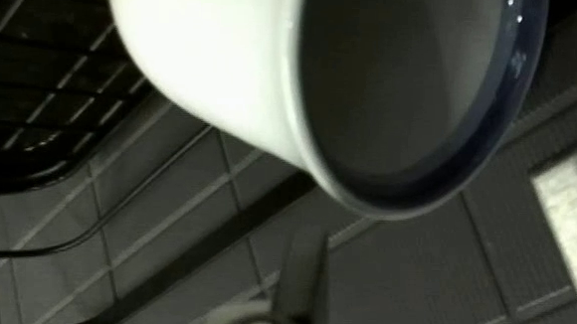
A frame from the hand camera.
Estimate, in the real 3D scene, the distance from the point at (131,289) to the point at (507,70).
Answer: It comes to 0.226 m.
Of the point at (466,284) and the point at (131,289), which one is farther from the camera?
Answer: I'd go with the point at (131,289).
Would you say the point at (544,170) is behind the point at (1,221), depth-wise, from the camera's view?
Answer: no
